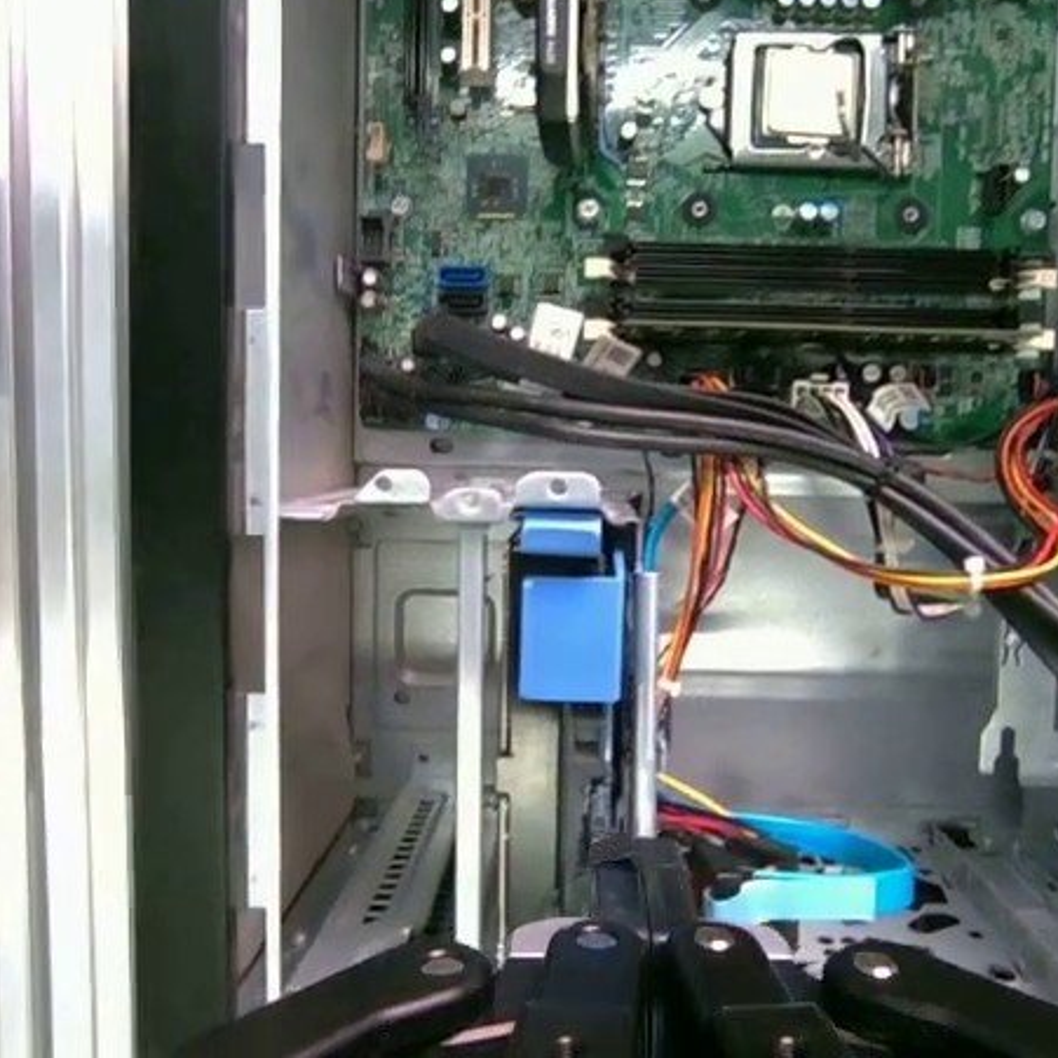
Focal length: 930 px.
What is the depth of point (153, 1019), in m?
0.181
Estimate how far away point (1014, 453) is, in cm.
30.0
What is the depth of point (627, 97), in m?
0.324
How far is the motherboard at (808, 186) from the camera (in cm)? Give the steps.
True size ≈ 24.2 cm
Opposite edges: (362, 178), (1049, 191)
Size in the image = √((1049 - 362)² + (191 - 178)²) = 687 px
Depth = focal length × true size / size in the image = 930 × 24.2 / 687 = 32.8 cm
